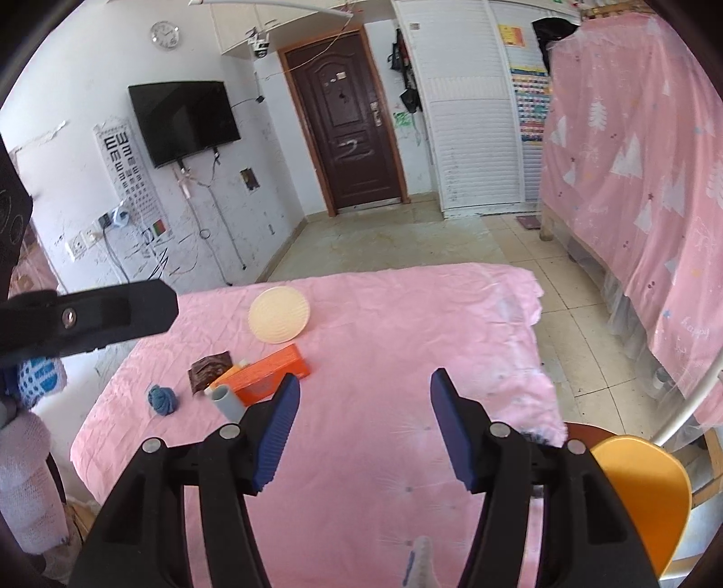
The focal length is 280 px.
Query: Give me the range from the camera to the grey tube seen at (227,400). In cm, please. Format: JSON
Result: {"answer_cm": 18.7}
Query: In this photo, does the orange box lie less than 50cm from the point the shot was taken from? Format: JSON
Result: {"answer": true}
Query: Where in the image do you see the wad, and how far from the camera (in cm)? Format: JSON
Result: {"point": [161, 400], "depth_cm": 23.0}
